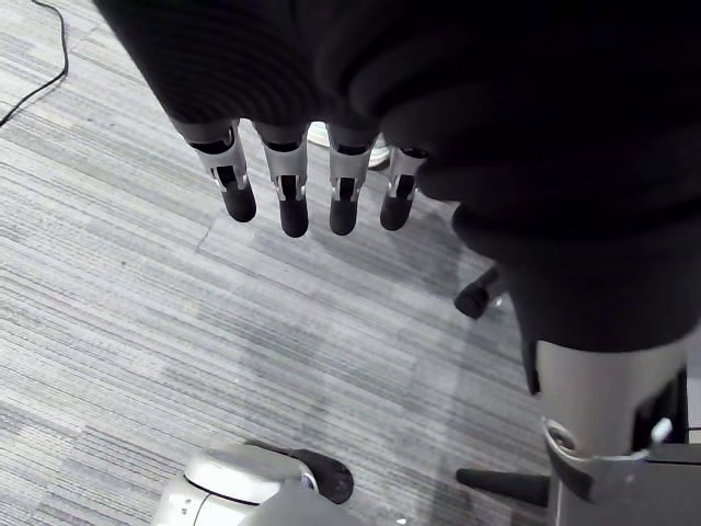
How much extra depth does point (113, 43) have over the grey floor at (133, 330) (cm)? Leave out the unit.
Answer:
21.8
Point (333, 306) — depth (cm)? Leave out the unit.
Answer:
65.4
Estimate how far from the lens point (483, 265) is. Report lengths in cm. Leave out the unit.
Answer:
78.1
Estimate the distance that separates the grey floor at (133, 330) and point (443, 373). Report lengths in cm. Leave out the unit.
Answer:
56.5
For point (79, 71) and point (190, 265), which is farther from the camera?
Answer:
point (79, 71)
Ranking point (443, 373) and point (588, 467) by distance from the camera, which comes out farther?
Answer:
point (443, 373)
